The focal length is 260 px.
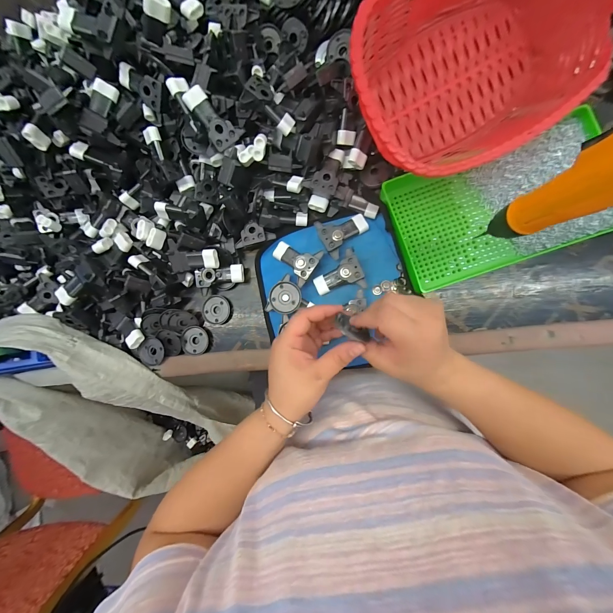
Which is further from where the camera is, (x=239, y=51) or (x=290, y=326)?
(x=239, y=51)

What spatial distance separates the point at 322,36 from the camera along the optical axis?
0.349 metres

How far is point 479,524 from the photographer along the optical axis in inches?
6.80

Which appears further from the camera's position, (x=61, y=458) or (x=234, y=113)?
(x=61, y=458)

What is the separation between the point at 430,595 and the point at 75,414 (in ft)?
1.973

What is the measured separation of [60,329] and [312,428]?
0.370 m

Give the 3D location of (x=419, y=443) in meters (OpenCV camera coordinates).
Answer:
(0.101, 0.124, 0.235)

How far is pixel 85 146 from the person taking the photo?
353 millimetres

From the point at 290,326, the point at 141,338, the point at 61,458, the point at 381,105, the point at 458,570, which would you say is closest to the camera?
the point at 458,570

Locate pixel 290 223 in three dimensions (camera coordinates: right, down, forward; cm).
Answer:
(-2.3, -11.4, 35.9)

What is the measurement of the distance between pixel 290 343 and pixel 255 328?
0.138 metres

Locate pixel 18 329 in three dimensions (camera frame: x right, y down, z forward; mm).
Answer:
(-380, 30, 344)

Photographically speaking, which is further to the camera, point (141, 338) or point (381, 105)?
point (141, 338)

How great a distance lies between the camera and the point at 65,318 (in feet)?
1.198

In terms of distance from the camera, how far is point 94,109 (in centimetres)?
32.5

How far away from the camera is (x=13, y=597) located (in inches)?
20.17

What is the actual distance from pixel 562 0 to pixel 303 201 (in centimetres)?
34.9

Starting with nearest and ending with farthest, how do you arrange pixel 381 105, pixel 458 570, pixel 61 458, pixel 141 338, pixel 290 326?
pixel 458 570 → pixel 290 326 → pixel 381 105 → pixel 141 338 → pixel 61 458

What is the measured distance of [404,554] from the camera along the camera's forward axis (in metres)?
0.170

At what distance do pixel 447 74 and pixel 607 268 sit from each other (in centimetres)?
30.6

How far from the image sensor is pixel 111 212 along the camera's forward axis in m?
0.373

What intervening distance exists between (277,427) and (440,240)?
0.979 feet

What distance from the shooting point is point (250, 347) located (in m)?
0.380
